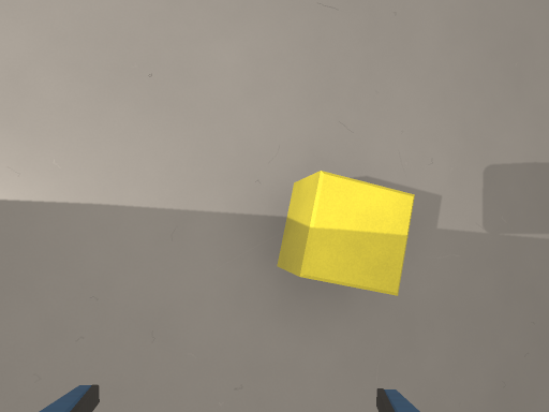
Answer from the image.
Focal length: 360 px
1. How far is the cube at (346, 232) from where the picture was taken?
14.2 cm
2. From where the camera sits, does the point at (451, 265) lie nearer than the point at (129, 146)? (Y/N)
N
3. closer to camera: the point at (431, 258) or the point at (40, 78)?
the point at (40, 78)
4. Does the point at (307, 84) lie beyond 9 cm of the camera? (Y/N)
Y
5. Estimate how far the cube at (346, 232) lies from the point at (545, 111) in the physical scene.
16.9 cm
